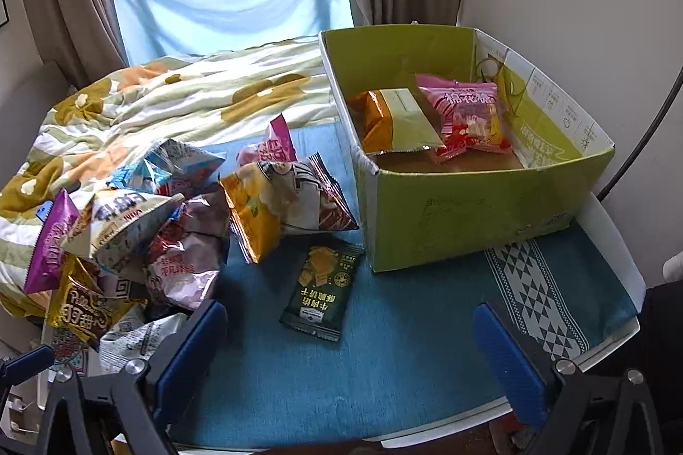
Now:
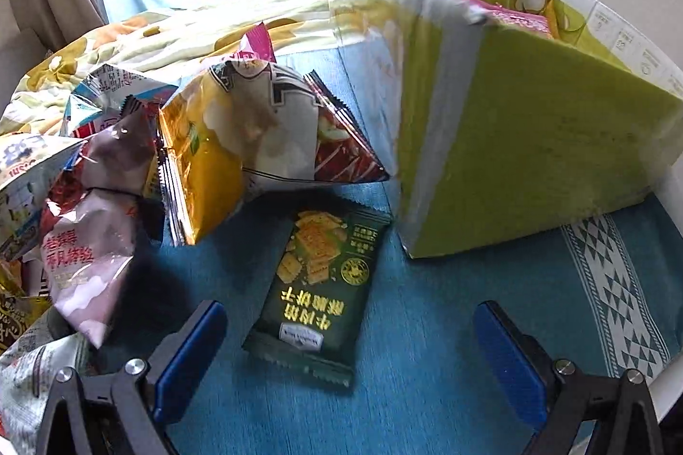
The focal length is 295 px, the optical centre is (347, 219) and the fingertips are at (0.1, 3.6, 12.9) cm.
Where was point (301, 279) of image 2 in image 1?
[312, 283]
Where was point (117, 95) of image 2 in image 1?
[181, 163]
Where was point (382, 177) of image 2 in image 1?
[355, 227]
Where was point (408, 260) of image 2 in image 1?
[373, 273]
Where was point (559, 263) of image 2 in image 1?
[481, 275]
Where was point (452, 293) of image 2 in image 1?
[400, 292]
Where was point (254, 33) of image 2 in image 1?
[276, 122]
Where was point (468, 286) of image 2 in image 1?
[411, 288]
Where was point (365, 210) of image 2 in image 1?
[349, 245]
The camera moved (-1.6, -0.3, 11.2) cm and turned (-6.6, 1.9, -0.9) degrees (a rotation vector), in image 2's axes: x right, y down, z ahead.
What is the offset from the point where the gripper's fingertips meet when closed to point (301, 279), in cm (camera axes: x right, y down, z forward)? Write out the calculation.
Match in image 1: (312, 283)
Lens distortion: small
Without the rotation = (312, 283) rotated by (6.6, -1.9, 0.9) degrees = (302, 248)
Shift in y = 248 - 279 = -31 px
Pixels from centre = 248 - 219 = 29 px
Depth = (focal length * move down - pixels from centre * move ahead) / shift = (295 * (-0.3) - 29 * 11.2) / (-31) = (-88.5 - 324.8) / (-31) = -413.3 / (-31) = 13.3 cm
Right of the camera = (x - centre x) * depth / focal length = (301 - 347) * 13.3 / 295 = -2.1 cm
Down from the camera = (y - centre y) * depth / focal length = (279 - 219) * 13.3 / 295 = 2.7 cm
Offset = (right, down, depth) - fingertips = (-2.1, 2.7, 13.3) - (0.1, 3.6, 12.9) = (-2.2, -0.9, 0.4) cm
Between the fingers? maybe
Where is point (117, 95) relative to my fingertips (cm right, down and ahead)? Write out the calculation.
Match in image 1: (181, 163)
Lens distortion: too large to triangulate
Depth by eye ~ 16.4 cm
Right of the camera ~ -18.2 cm
Down from the camera ~ -9.9 cm
Offset = (right, down, depth) - fingertips = (-18.2, -9.9, 16.4) - (0.1, 3.6, 12.9) = (-18.3, -13.5, 3.5) cm
Between the fingers? no
